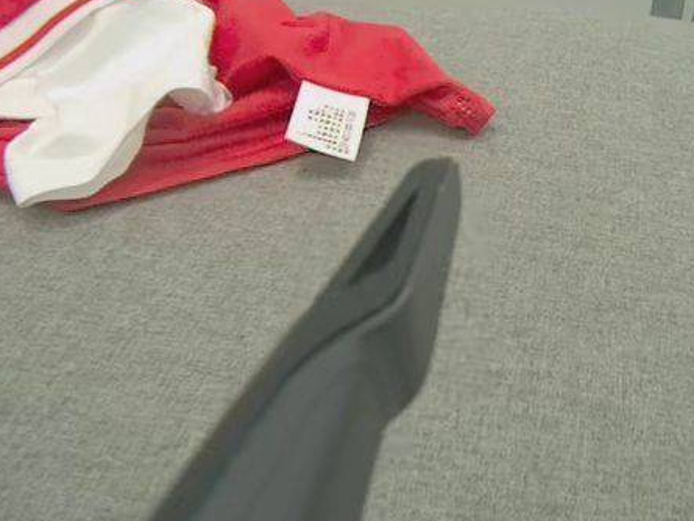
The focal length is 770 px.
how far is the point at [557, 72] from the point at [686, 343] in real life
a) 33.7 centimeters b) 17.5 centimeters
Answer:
b
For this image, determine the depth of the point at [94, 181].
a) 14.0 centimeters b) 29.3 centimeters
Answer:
b
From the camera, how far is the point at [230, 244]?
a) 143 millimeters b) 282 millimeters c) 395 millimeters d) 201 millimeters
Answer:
b
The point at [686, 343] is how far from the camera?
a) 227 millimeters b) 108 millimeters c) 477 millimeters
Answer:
a
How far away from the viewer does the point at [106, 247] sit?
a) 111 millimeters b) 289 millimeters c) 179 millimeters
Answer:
b
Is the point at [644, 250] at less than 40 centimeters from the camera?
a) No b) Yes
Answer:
b
